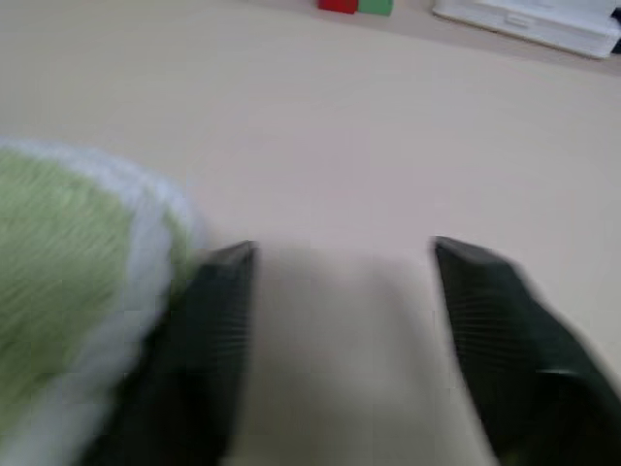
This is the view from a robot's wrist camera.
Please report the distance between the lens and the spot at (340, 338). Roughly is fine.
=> The z-distance from the camera to the spot at (340, 338) is 0.10 m.
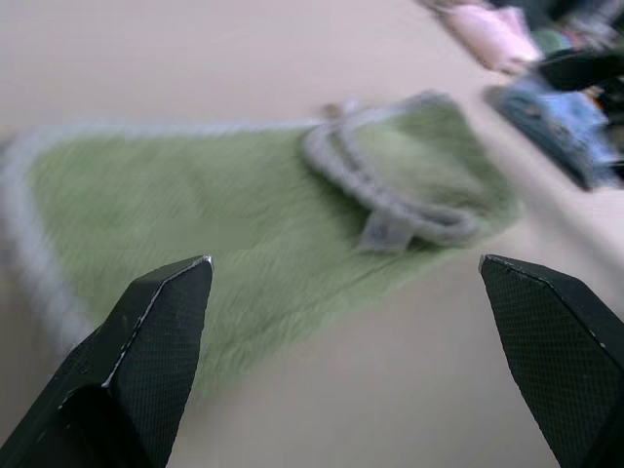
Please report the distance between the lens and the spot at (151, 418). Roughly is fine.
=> The z-distance from the camera to the spot at (151, 418) is 0.07 m.
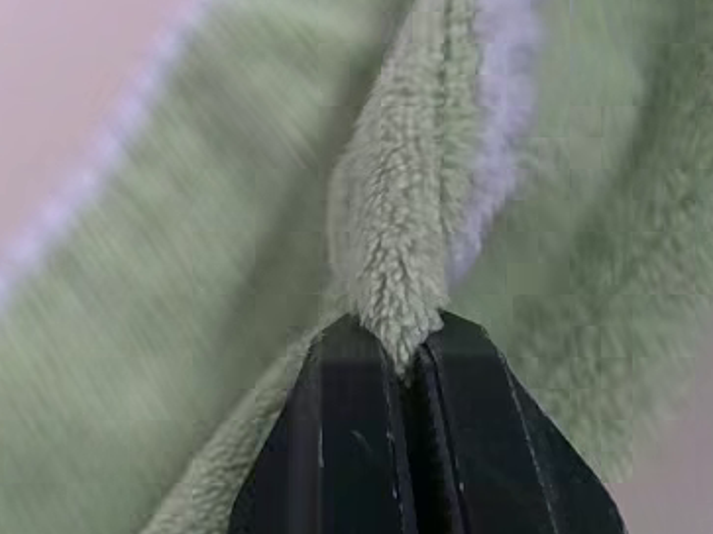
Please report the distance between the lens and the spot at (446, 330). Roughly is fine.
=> The z-distance from the camera to the spot at (446, 330) is 0.08 m.
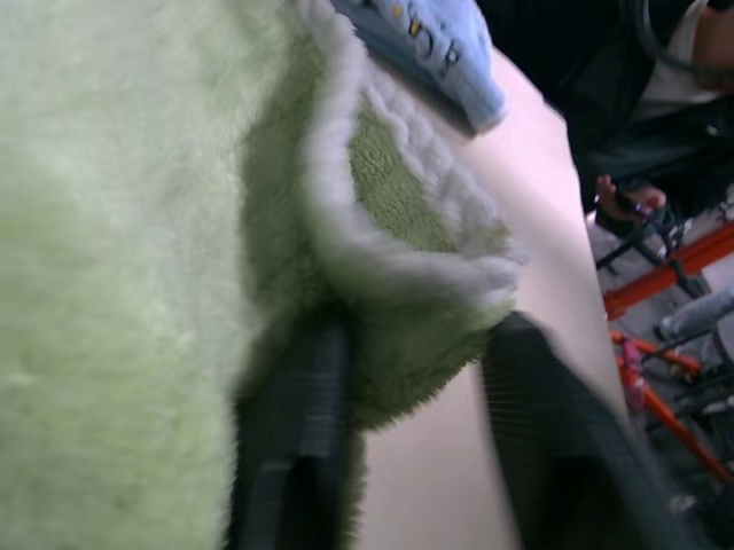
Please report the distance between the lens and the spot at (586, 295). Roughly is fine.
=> The z-distance from the camera to the spot at (586, 295) is 0.28 m.
